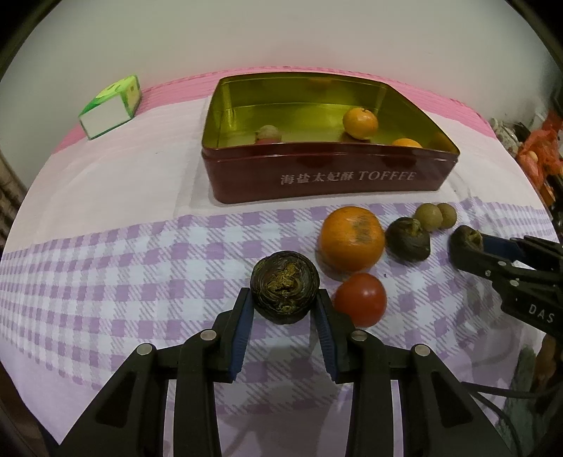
(1) Pushing the green tissue box seen at <124, 105> leftward: does that bring it nearer the image centre?
Solution: no
(2) If pixel size alone were used to judge real size, would that method overestimate or underestimate the orange fruit seen at <360, 122> relative to the dark round fruit seen at <284, 280>?
Solution: underestimate
(3) Which way should a virtual pan shift the view, left or right, so that the green tissue box seen at <124, 105> drifts toward the edge?
Solution: right
